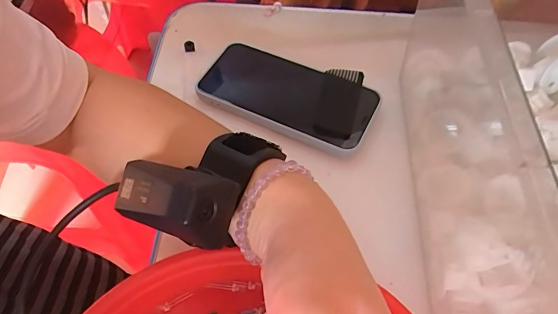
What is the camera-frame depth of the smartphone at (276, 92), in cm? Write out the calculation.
Edges: (215, 60), (369, 122)
Actual span across the line of sight ≈ 14.1 cm
Span in pixels = sqrt((369 - 215)^2 + (122 - 60)^2) = 166 px
Focal length ≈ 380 px
Distance from the camera = focal length * actual span / span in pixels = 380 * 14.1 / 166 = 32.3 cm
